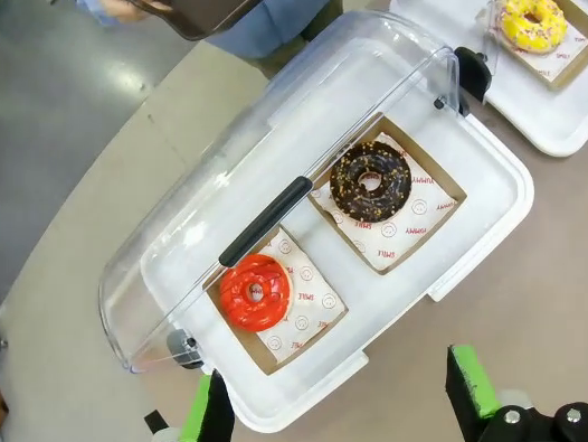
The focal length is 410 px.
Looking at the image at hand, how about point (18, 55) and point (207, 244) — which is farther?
point (18, 55)

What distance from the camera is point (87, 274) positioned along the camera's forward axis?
1702 millimetres

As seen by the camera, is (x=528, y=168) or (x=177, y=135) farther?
(x=177, y=135)

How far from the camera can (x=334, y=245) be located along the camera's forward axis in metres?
0.480

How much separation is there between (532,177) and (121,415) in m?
1.798

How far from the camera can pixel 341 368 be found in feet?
1.419

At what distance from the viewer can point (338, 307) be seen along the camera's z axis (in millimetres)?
467

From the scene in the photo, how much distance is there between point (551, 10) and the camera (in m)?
0.393

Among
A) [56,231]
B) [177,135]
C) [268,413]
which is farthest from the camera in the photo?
[56,231]

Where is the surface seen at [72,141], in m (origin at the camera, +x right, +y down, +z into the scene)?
(-1.157, -0.428, 1.884)

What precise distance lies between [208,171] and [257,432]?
1.144ft

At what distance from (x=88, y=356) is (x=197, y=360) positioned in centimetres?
150.0

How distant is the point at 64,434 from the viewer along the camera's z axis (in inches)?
65.59

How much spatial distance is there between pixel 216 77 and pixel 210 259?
145.6 cm

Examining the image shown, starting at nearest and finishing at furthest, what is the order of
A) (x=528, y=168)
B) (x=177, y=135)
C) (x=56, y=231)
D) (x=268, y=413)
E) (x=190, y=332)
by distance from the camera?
(x=528, y=168) → (x=268, y=413) → (x=190, y=332) → (x=177, y=135) → (x=56, y=231)

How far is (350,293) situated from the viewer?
0.467 metres

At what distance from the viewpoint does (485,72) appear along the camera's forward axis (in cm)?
38.6

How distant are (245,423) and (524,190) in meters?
0.435

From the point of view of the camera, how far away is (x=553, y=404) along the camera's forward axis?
374 mm

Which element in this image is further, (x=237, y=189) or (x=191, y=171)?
(x=191, y=171)

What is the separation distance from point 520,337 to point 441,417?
0.133m

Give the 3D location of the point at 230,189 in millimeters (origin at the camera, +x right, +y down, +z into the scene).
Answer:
(-51, -26, 328)

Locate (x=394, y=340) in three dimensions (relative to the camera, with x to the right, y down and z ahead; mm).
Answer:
(117, 138, 449)
